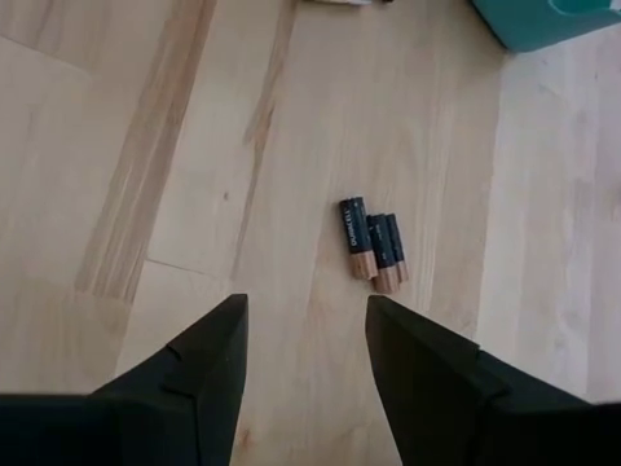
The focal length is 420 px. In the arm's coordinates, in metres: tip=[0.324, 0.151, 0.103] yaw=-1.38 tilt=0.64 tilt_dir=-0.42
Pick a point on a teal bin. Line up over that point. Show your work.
Teal bin: pixel (531, 23)
Where the gripper would land: (202, 304)
Error right in the image: about 0.233 m
Error up in the image: about 0.205 m
Image right, in the arm's axes = (cos(yaw), sin(yaw)) = (cos(-1.38), sin(-1.38)) = (0.190, -0.982)
Image up, in the arm's axes = (-sin(yaw), cos(yaw)) = (0.982, 0.190)
Move = error right * image right + error up * image up = 0.233 * (0.190, -0.982) + 0.205 * (0.982, 0.190) = (0.246, -0.190) m
New position = tip + move = (0.324, 0.151) + (0.246, -0.190) = (0.570, -0.039) m
Distance to move = sqrt(0.246^2 + (-0.190)^2) = 0.311 m
Lined up before the move (within 0.02 m)? 0.311 >= 0.02, so no
